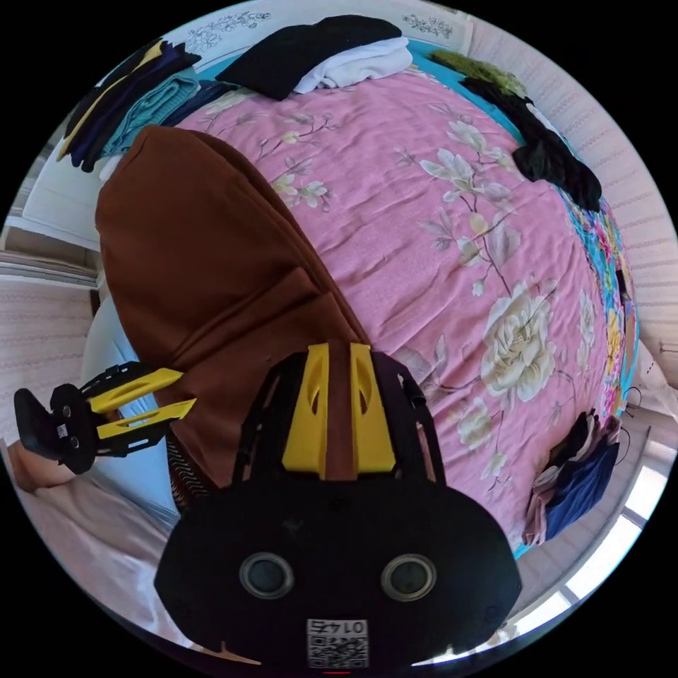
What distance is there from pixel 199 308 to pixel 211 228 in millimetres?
113

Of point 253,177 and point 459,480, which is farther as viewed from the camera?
point 459,480

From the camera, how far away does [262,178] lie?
0.673ft

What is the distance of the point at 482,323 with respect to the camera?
25.7 cm

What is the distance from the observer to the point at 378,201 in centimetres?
23.5

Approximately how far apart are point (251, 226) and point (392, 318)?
0.22 metres

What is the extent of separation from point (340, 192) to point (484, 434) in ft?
1.43

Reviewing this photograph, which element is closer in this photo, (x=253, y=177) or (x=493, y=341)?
(x=253, y=177)

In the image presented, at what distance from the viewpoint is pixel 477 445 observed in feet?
0.83

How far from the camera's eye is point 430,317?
0.827 ft

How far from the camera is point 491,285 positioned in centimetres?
25.5

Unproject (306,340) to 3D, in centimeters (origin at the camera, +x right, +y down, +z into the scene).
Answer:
(-3.8, -0.5, 23.2)

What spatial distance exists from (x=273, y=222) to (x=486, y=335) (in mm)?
345

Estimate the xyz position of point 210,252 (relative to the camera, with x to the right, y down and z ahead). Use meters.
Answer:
(-0.171, -0.124, 0.216)

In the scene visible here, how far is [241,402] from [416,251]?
31.6cm

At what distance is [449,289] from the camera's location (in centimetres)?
25.3

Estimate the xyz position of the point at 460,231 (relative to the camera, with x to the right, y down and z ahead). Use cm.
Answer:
(19.1, -17.8, 24.5)

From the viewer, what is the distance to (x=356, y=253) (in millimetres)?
239

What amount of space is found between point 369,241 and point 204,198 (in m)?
0.25

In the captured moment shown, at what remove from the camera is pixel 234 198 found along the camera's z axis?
0.20m
